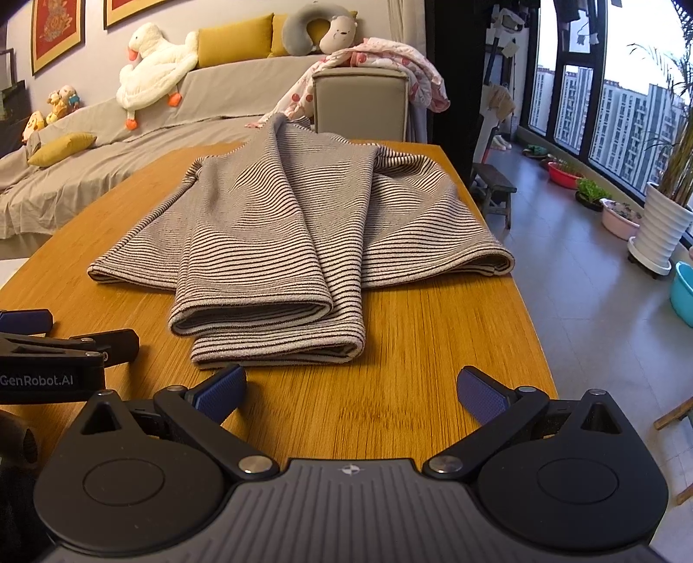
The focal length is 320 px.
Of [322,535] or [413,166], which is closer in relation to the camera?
[322,535]

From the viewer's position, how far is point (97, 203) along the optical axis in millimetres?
353

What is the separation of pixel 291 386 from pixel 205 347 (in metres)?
0.05

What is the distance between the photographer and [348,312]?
172 millimetres

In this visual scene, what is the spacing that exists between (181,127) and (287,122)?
1.07 meters

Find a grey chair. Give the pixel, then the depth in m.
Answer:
[359,103], 0.689 m

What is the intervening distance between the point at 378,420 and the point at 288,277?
9.2 centimetres

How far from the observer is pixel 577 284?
1079 mm

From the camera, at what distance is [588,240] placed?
135.8 cm

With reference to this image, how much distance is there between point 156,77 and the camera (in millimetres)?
1067

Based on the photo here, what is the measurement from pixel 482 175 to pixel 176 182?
1.32 metres

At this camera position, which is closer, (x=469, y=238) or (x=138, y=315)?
(x=138, y=315)

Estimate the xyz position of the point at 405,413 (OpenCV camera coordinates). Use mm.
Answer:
(24, 54, 139)

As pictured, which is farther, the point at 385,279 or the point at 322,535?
the point at 385,279

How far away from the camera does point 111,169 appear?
0.82 metres

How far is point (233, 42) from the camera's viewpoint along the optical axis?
1.10 m

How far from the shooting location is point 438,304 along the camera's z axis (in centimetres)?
19.6

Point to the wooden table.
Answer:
[412, 346]

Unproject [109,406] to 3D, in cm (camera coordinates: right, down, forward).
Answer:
(-6.9, 3.2, 6.9)
